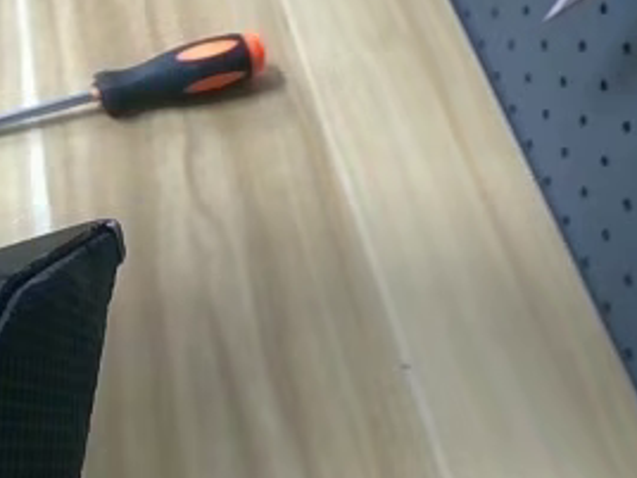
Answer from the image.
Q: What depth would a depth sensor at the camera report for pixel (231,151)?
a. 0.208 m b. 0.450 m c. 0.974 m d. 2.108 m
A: b.
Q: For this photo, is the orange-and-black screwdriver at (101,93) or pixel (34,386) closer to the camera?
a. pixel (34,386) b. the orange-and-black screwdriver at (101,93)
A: a.
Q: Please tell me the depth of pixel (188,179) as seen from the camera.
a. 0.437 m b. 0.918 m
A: a.
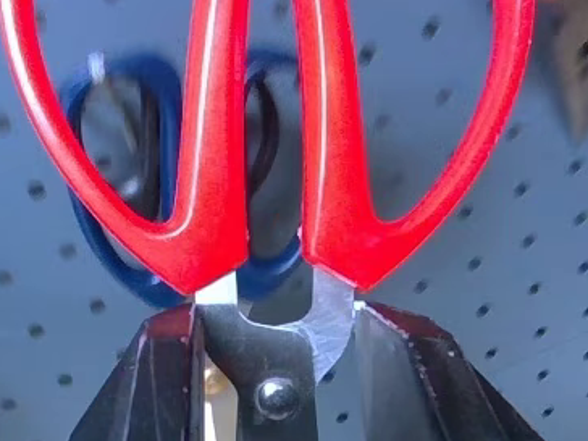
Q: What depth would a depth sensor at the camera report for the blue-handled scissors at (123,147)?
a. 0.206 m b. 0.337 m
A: a.
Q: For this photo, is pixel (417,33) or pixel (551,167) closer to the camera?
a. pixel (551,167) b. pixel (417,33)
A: b.
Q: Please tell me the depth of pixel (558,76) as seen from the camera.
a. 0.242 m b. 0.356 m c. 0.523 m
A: a.
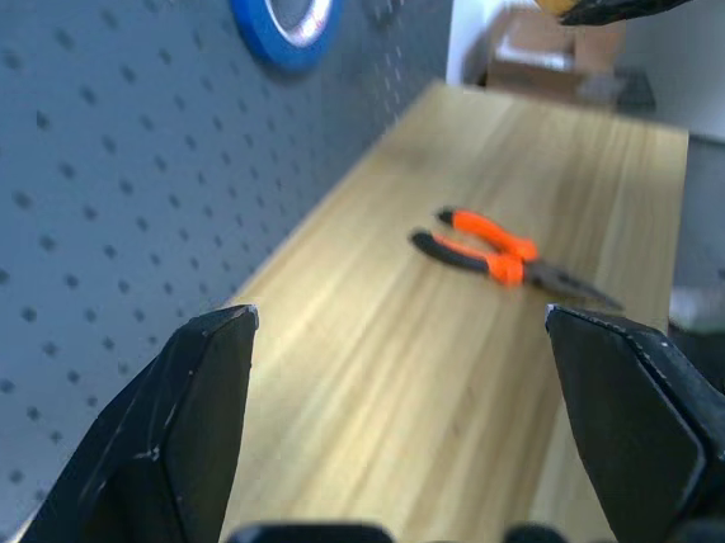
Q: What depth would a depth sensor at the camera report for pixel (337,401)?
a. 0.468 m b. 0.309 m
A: b.
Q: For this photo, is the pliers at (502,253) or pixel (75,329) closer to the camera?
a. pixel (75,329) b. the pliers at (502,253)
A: a.
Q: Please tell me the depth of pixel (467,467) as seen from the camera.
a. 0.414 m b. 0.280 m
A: b.
